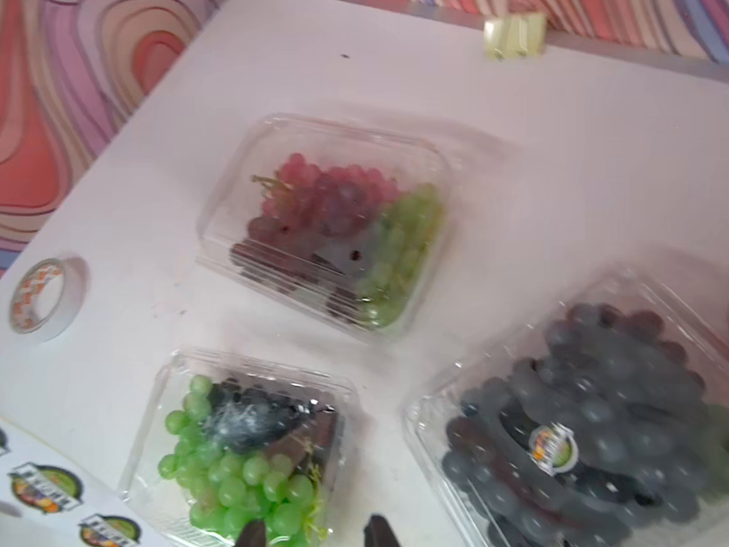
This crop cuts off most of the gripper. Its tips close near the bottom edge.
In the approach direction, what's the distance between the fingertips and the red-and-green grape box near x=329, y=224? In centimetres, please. 28.4 centimeters.
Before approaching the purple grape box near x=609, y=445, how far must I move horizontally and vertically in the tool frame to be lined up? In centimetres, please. 15.4 centimeters right, 8.2 centimeters down.
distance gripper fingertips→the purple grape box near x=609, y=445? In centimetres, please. 20.7 centimeters.
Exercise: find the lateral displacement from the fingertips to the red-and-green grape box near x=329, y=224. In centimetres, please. 0.7 centimeters right.
